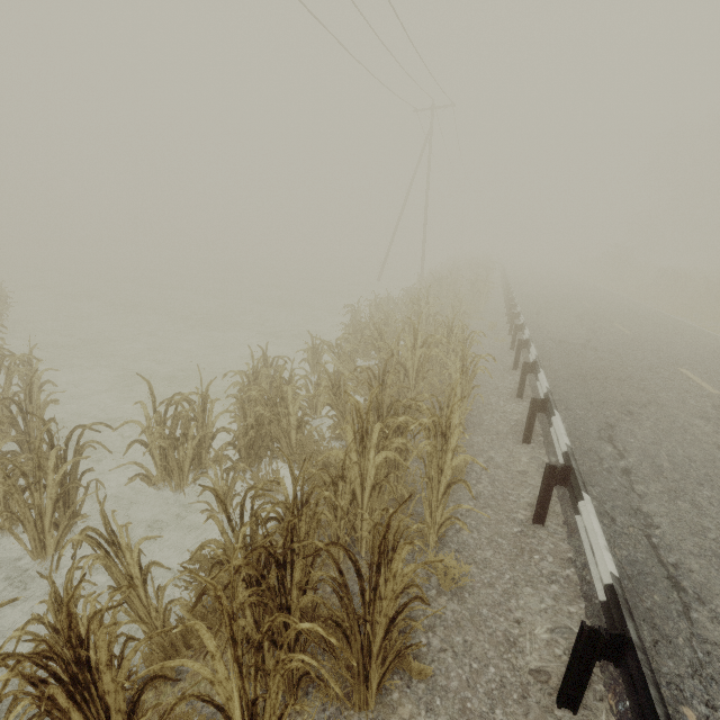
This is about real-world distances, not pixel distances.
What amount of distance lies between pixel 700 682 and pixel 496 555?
1.72 meters

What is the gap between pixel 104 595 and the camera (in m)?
4.00

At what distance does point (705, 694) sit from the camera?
2721mm

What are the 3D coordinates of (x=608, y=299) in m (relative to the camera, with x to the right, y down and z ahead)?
(14.77, -3.58, 21.44)

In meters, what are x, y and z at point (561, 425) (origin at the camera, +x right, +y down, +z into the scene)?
(2.85, 0.93, 5.08)

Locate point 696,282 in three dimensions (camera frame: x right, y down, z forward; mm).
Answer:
(20137, -4606, 21516)

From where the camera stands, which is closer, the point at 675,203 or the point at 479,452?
the point at 479,452

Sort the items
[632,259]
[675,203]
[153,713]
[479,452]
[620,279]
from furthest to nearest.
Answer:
1. [675,203]
2. [632,259]
3. [620,279]
4. [479,452]
5. [153,713]

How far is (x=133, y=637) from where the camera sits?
2.46 meters

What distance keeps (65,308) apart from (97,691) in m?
21.5

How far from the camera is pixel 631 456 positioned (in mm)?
5703

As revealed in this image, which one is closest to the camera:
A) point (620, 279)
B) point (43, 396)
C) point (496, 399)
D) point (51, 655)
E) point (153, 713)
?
point (51, 655)

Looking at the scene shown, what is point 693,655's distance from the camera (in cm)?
298

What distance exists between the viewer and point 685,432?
6.39m

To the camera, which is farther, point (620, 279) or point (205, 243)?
point (205, 243)

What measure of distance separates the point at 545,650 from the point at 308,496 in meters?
2.46

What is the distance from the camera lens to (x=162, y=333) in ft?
49.8

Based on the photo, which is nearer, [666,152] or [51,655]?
[51,655]
